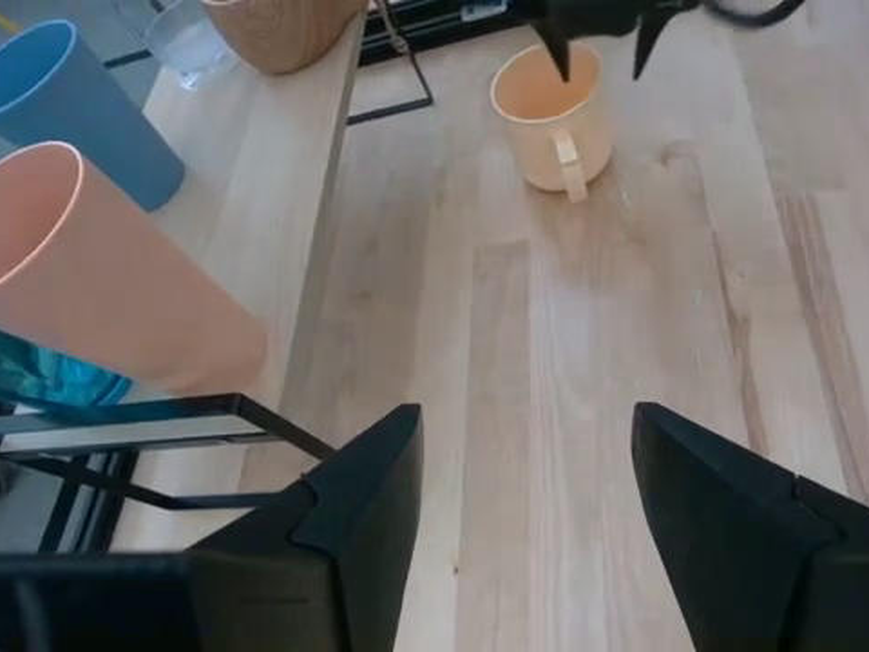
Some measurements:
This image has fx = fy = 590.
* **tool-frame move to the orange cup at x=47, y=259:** 162 mm left / 9 mm up / 104 mm forward
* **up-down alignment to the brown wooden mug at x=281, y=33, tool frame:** 113 mm up
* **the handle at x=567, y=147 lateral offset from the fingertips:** 53 mm right
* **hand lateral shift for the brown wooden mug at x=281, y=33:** 149 mm left
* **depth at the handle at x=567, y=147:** 419 mm
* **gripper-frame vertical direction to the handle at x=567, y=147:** up
